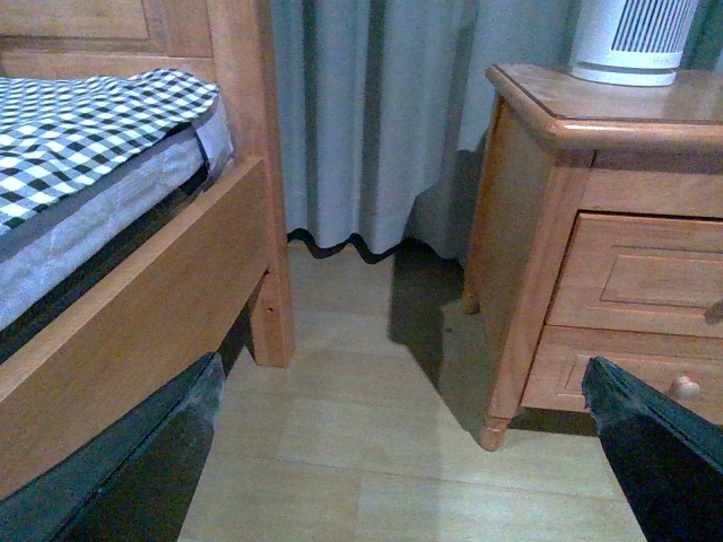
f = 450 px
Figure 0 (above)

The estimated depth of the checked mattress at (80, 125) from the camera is 37 cm.
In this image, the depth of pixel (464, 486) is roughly 63 cm.
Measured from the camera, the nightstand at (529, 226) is 49 cm away.
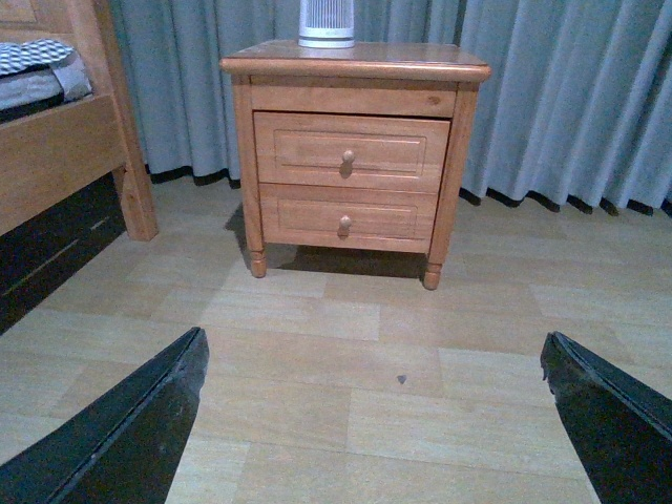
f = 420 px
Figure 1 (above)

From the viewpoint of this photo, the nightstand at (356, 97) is 74 cm away.
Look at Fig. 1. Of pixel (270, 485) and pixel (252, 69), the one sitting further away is pixel (252, 69).
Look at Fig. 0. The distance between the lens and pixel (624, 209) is 45 cm.
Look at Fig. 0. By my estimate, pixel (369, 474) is 65 cm from the camera.
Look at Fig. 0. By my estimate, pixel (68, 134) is 35 cm from the camera.
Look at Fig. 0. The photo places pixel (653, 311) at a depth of 51 cm.
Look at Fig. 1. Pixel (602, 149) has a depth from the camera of 118 cm.
